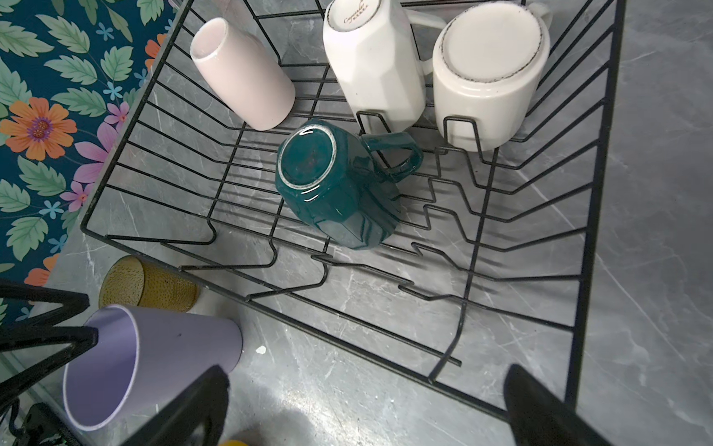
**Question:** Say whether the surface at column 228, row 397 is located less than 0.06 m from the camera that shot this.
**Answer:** No

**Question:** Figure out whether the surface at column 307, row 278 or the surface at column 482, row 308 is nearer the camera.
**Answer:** surface at column 482, row 308

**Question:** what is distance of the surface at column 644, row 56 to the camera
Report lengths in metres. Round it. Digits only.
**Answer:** 0.27

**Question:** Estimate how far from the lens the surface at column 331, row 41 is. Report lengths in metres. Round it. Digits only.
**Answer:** 0.22

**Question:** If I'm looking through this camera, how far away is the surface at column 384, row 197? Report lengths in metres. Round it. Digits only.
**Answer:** 0.24

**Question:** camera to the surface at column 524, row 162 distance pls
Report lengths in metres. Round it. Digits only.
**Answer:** 0.27

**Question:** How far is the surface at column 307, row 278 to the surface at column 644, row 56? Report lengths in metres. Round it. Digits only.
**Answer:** 0.40

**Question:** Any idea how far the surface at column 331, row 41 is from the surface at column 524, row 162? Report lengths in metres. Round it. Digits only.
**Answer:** 0.21

